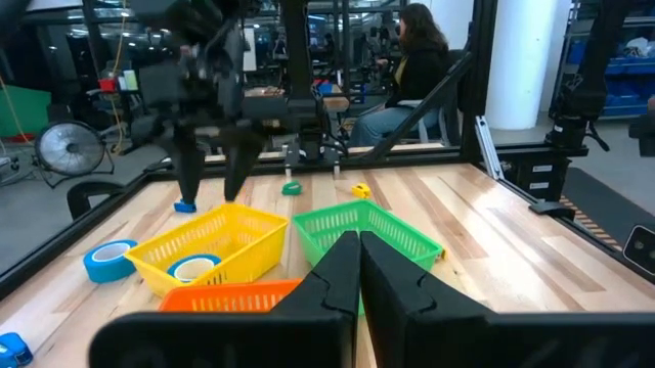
Could you work out how far sideways the hand must move to line up with the blue tape roll at (110, 267)?

Left 27.4 centimeters

For the orange bin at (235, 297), what's the left/right correction for the gripper?

Left 9.3 centimeters

What's the forward offset of the blue tape roll at (110, 267) from the fingertips along the tool axis?

23.9 centimeters

